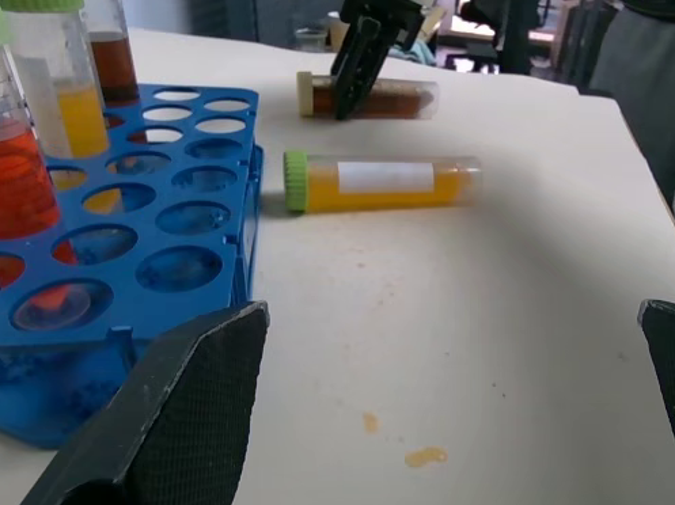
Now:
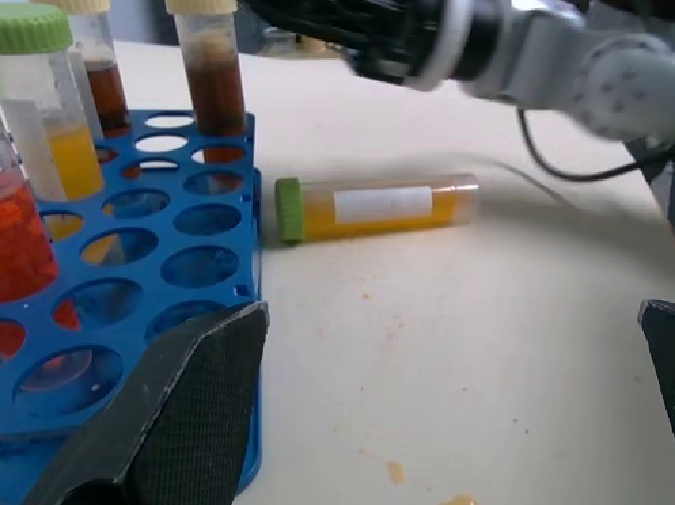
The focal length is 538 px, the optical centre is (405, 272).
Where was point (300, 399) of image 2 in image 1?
[285, 353]
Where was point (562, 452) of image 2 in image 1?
[540, 415]
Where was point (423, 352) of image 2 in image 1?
[410, 317]
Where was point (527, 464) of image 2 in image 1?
[503, 424]
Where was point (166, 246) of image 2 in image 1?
[163, 199]
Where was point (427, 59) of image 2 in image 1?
moved
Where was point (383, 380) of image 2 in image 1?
[368, 340]
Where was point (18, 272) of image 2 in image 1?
[19, 211]
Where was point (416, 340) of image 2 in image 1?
[405, 306]
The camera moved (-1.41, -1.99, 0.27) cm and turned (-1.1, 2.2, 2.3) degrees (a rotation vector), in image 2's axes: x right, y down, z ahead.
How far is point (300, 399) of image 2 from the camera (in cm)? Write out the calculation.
Match in image 1: (285, 353)
Lens distortion: small
Corrected for the turn = (285, 353) rotated by (1.1, -2.2, -2.3) degrees = (267, 348)
Disparity in y = 348 - 399 = -51 px
Pixels from centre = 348 - 272 = 76 px
Depth = (focal length × move down - pixels from centre × move ahead) / disparity = (538 × (-1.99) - 76 × 0.27) / (-51) = (-1070.62 - 20.52) / (-51) = -1091.14 / (-51) = 21.4 cm
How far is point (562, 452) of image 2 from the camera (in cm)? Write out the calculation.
Match in image 1: (540, 415)
Lens distortion: small
Corrected for the turn = (540, 415) rotated by (1.1, -2.2, -2.3) degrees = (523, 398)
Disparity in y = 398 - 452 = -54 px
Pixels from centre = 398 - 272 = 126 px
Depth = (focal length × move down - pixels from centre × move ahead) / disparity = (538 × (-1.99) - 126 × 0.27) / (-54) = (-1070.62 - 34.02) / (-54) = -1104.64 / (-54) = 20.5 cm
